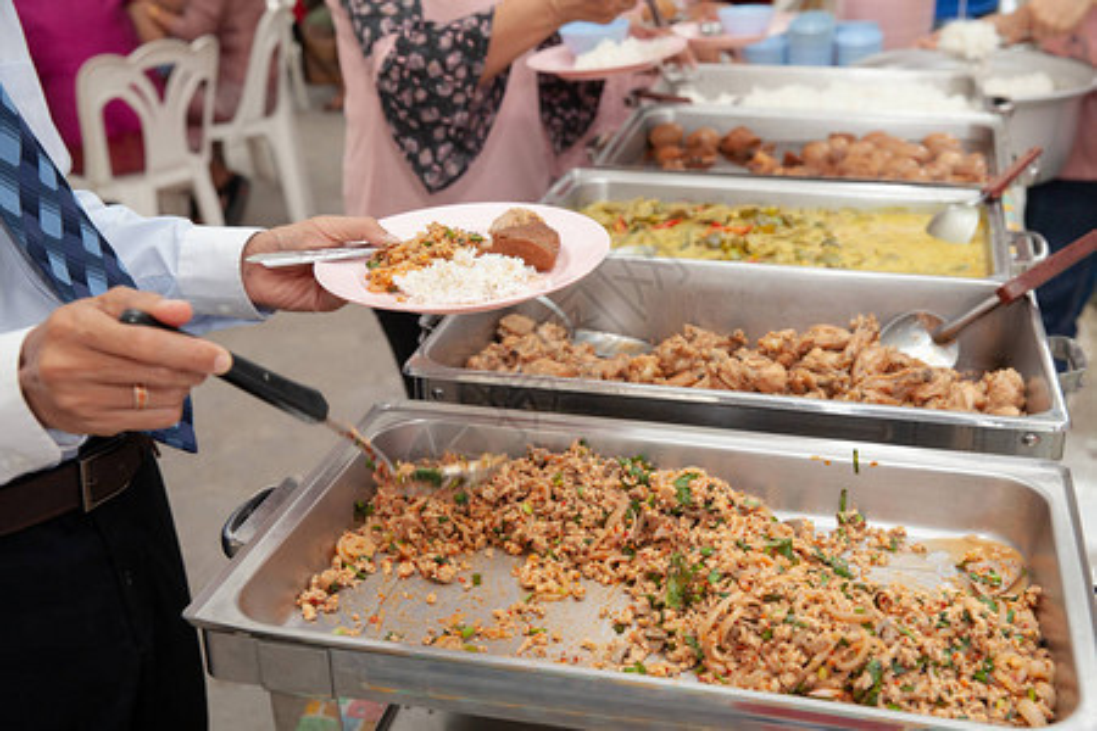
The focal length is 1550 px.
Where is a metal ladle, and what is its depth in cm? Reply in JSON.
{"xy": [598, 337], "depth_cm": 150.1}
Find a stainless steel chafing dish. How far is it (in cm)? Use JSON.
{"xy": [756, 315], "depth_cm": 146.8}
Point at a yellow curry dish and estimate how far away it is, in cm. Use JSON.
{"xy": [791, 237], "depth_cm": 159.1}
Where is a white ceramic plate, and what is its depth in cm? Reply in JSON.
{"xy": [479, 222], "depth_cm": 128.4}
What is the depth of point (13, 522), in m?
1.112
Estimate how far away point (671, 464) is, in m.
1.208
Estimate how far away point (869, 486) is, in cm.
117.5
